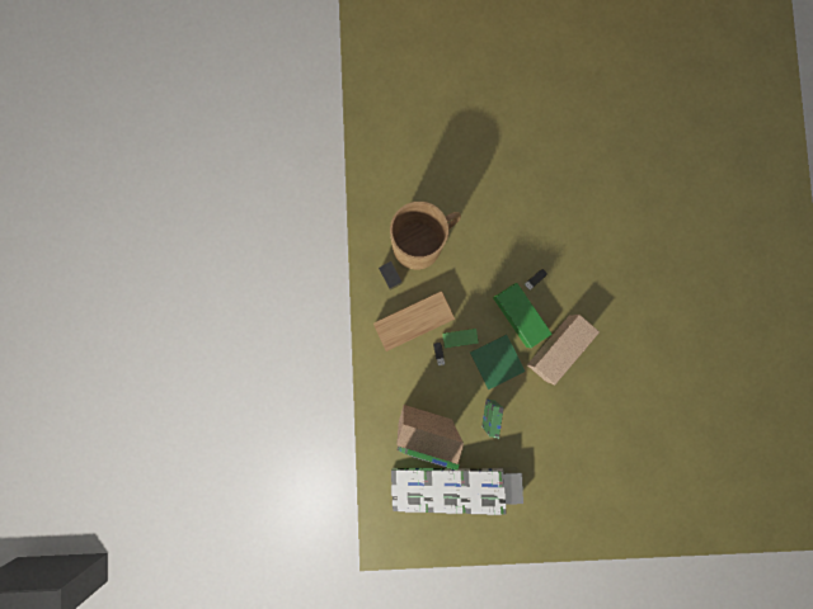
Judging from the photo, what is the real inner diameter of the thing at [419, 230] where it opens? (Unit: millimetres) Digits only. 87
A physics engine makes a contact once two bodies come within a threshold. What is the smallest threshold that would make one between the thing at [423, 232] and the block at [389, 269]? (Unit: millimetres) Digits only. 13
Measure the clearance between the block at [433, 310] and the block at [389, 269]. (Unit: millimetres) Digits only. 45
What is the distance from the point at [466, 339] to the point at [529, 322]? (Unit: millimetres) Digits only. 116
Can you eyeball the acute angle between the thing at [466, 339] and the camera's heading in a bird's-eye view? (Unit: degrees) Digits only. 81
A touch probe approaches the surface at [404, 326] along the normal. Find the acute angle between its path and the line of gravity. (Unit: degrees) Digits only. 0
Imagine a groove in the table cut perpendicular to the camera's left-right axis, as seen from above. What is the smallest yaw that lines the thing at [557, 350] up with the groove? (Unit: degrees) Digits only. 41
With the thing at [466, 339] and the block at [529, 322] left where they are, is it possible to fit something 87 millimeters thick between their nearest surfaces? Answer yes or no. No.
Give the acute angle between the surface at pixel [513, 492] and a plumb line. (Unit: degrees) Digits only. 90
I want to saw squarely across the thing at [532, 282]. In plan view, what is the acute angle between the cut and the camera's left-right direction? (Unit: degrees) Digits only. 49
